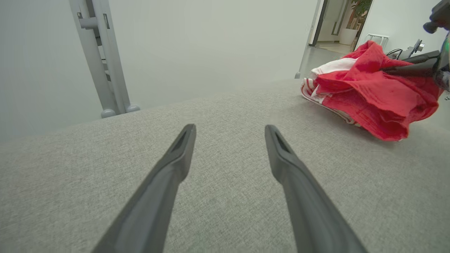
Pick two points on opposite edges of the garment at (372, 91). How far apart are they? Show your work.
Real size ≈ 12.2 cm
Opposite edges: (353, 124), (391, 59)
Apparent size = √((391 − 353)² + (124 − 59)²) = 75 px
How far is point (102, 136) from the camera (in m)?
0.215
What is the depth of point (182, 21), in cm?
53.2
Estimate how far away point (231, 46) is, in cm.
67.8
